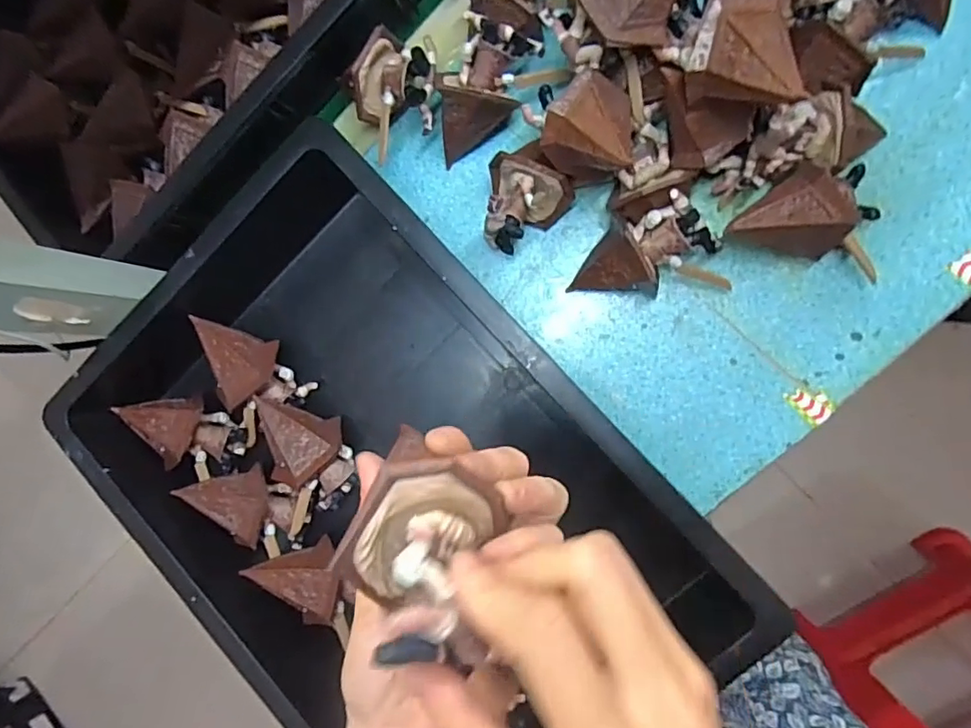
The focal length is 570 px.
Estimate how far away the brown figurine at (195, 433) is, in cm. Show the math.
Edge pixels: (111, 411), (254, 404)
True size ≈ 12.0 cm
Size in pixels = √((254 − 111)² + (411 − 404)²) = 143 px
Distance from the camera = focal length × true size ÷ size in pixels = 570 × 12.0 ÷ 143 = 47.8 cm
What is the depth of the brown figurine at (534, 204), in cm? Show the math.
Edge pixels: (485, 240), (565, 175)
True size ≈ 7.8 cm
Size in pixels = √((565 − 485)² + (240 − 175)²) = 103 px
Distance from the camera = focal length × true size ÷ size in pixels = 570 × 7.8 ÷ 103 = 43.2 cm
